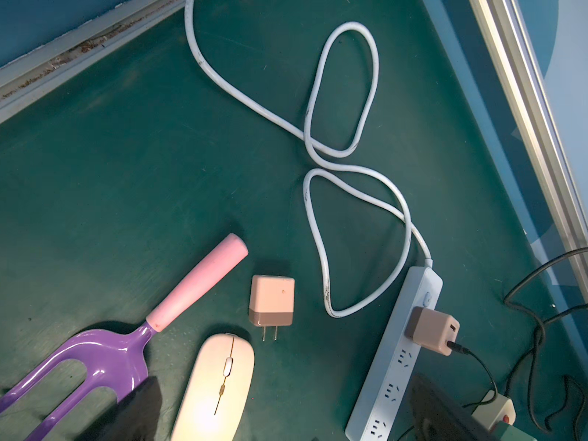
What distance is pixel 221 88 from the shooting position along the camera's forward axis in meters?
0.249

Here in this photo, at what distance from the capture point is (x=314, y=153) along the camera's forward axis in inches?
10.96

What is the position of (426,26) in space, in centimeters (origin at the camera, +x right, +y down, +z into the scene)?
(19.1, -26.1, 38.8)

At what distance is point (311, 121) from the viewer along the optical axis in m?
0.293

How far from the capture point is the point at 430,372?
1.186 feet

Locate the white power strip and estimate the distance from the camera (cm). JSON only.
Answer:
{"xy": [390, 366], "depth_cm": 28.9}

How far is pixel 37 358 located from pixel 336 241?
0.938ft

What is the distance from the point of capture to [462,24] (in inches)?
14.79

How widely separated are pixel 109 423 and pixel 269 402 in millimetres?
226

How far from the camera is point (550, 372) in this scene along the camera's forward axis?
528 millimetres

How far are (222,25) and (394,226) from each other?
0.955 ft

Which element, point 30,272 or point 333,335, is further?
point 333,335

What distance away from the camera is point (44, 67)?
0.190 meters

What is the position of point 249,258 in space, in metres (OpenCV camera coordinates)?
(-0.046, 0.038, 0.250)

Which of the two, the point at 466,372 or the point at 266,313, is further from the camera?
the point at 466,372

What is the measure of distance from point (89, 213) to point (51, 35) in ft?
0.432

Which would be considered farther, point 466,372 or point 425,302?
point 466,372

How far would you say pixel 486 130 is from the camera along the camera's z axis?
43.7cm

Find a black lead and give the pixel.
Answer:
[478,360]
